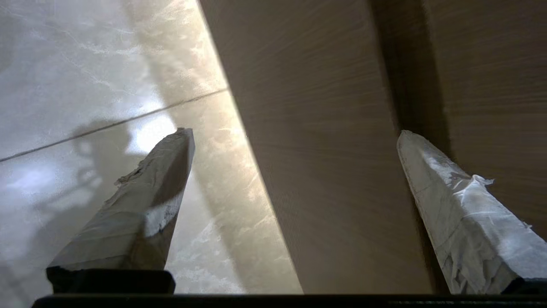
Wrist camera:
Looking at this photo, is the spot at (x=72, y=43) or the spot at (x=331, y=82) farther from where the picture was taken? Reply in plain English.
=> The spot at (x=72, y=43), by depth.
How far back from the lens is the spot at (x=127, y=14)? Use centimetres. Reply in plain English.
=> That's 48.6 cm.
What's the distance to the spot at (x=80, y=100) from the camera position? Use centimetres. Reply in plain English.
=> Roughly 46.4 cm.
distance from camera to the spot at (x=32, y=193)? Use centimetres. Reply in plain English.
=> About 44.4 cm from the camera.
The spot at (x=455, y=117) vs the spot at (x=301, y=68): is the first one farther from the camera? Write 1 for yes and 0 for no.
=> 0
Let me check the distance from the spot at (x=455, y=117) to the spot at (x=80, y=100). Use centimetres. Reply in plain English.
=> I get 53.9 cm.
